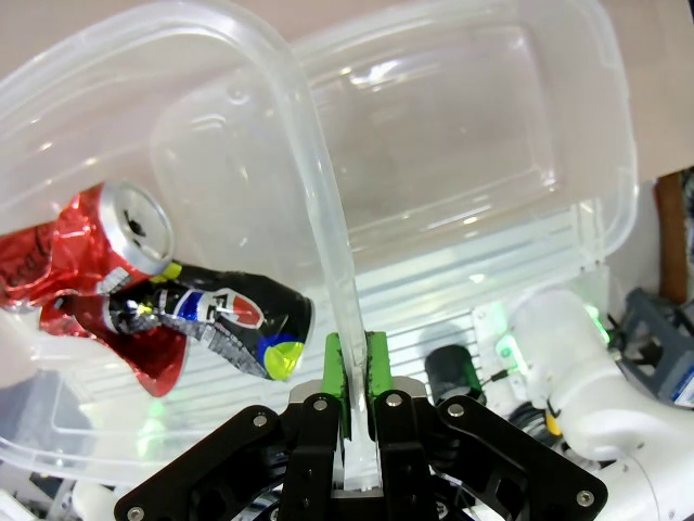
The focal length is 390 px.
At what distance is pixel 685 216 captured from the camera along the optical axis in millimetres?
1218

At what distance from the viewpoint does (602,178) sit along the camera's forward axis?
335mm

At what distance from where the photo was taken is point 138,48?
0.256 m

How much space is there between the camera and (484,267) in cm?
38.4

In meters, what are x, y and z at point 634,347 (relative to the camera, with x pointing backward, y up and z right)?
(-1.471, -0.370, 1.342)

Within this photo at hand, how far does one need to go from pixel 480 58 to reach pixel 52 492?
259.8 centimetres

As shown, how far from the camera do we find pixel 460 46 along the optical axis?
0.937 feet

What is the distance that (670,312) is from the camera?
4.439 ft

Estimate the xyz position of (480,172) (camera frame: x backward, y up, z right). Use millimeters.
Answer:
(-337, 87, 121)

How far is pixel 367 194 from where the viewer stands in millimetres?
348

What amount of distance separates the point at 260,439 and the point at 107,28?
36.0 cm

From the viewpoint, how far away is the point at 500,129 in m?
0.318

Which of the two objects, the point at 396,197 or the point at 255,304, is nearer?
the point at 255,304

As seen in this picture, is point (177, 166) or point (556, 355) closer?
point (177, 166)

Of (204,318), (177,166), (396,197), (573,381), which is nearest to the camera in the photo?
(204,318)

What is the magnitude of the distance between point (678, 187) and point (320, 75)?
1.617 metres

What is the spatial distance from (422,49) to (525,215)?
7.23 inches
